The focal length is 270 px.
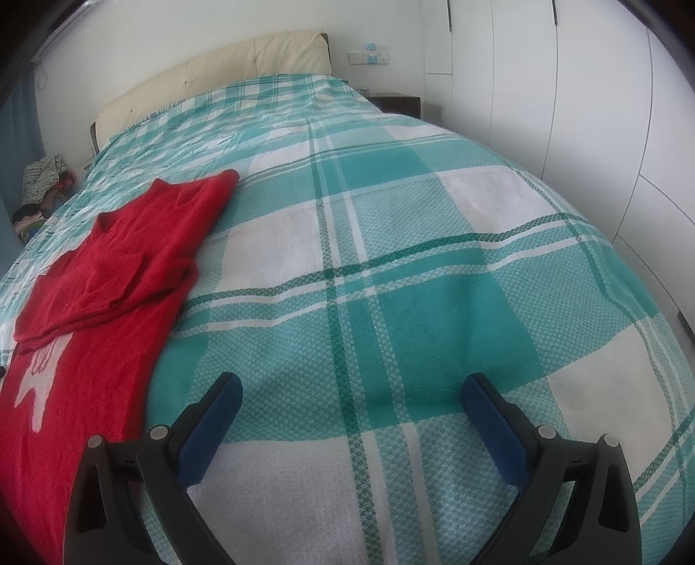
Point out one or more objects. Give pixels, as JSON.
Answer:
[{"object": "cream padded headboard", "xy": [209, 73]}, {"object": "white motif", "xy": [43, 384]}]

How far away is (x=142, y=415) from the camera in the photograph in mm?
102

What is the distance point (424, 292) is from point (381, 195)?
94 millimetres

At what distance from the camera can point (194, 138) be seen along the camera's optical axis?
0.76 m

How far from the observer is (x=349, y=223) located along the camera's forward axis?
17.9 centimetres

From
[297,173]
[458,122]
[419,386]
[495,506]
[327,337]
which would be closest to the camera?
[495,506]

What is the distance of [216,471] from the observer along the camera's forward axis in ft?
0.26

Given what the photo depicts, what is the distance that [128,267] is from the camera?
175 millimetres

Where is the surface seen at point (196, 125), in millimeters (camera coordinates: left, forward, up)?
(716, 906, 816)

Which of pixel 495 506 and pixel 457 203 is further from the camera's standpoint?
pixel 457 203

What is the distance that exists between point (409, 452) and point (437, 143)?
10.88 inches

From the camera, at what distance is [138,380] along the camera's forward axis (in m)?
0.11

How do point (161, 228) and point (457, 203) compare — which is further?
point (161, 228)

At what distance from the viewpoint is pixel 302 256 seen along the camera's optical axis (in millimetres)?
168

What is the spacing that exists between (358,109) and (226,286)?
25.20 inches

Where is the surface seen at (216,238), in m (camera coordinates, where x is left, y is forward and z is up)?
(0.110, 0.200, 0.051)

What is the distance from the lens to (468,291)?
13.2 centimetres
